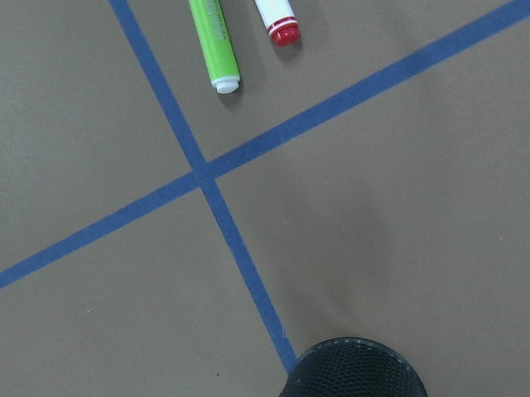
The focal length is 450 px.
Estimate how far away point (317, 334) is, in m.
0.26
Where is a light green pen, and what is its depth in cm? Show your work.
Pixel: (207, 14)
Opposite edges: (200, 40), (227, 33)
Span in the image = √((227 - 200)² + (40 - 33)²) = 28 px
Real span ≈ 1.5 cm
Distance from the camera = focal length × real span / span in the image = 450 × 1.5 / 28 = 24.1 cm
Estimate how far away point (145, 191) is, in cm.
27.3
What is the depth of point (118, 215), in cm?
28.0
